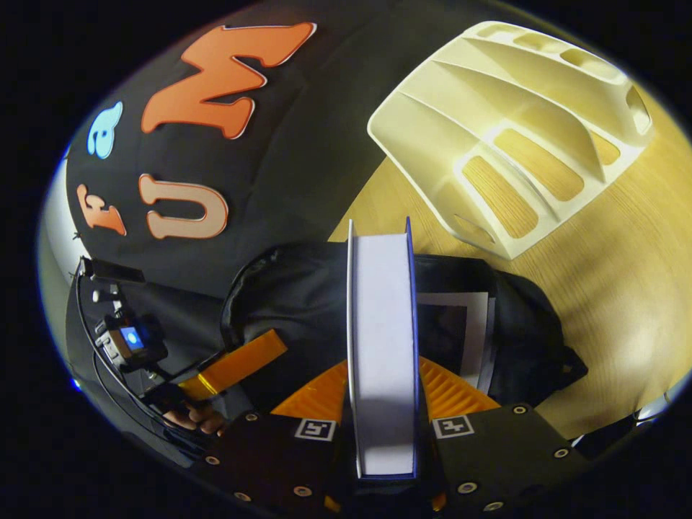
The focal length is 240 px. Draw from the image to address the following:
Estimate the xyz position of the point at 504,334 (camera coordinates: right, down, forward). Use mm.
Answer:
(170, 92, 194)

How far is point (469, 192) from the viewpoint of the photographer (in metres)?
0.31

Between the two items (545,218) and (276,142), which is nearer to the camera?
(545,218)

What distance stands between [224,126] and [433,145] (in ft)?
1.41

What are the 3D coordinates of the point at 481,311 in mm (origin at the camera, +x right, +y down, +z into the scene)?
(154, 68, 225)

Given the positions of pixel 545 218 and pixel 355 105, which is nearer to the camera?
pixel 545 218

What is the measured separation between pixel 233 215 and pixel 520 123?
724 millimetres

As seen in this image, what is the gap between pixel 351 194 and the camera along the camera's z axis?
2.181ft

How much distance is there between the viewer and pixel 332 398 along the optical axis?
0.297ft

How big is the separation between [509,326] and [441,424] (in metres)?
0.20

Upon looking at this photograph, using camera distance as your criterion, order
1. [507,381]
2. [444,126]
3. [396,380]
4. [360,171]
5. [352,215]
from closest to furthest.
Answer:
[396,380]
[507,381]
[444,126]
[360,171]
[352,215]

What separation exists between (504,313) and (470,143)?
0.31 m

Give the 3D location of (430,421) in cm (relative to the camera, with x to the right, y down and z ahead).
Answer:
(2.9, 7.0, 6.2)

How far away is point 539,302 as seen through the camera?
17.4cm

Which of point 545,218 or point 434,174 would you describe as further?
point 434,174

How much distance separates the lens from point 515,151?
23.0 centimetres

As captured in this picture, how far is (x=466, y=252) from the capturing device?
30.2 cm

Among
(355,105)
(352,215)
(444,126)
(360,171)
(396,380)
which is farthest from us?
(352,215)

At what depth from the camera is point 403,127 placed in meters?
0.28

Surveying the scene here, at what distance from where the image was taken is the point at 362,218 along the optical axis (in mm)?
630

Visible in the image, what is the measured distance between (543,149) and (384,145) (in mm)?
223

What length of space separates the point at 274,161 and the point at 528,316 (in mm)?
592

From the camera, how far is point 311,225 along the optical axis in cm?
75.4
